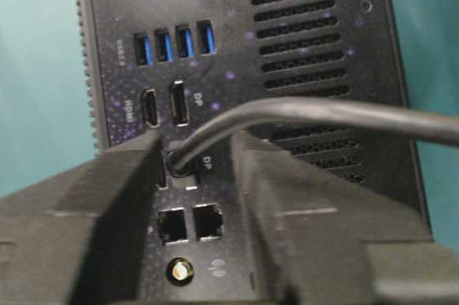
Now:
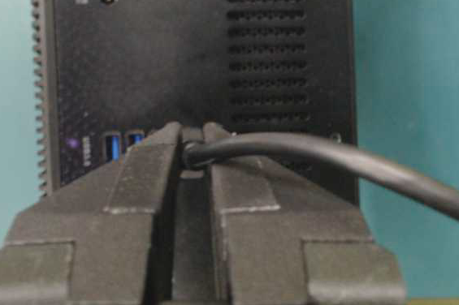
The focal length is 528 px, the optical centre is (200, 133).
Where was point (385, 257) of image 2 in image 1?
on the gripper
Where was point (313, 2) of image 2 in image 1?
out of view
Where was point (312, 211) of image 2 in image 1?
on the gripper
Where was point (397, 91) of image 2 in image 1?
out of view
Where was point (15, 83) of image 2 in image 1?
hidden
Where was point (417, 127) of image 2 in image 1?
out of view
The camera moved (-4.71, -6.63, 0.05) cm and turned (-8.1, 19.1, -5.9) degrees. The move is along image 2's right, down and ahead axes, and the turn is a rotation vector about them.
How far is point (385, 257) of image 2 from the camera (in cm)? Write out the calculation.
Same point in image 1: it moves with the camera, so can't triangulate
Depth ≈ 8.9 cm
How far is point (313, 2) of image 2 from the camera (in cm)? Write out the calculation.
Same point in image 1: out of view, so can't triangulate
Depth ≈ 20.2 cm
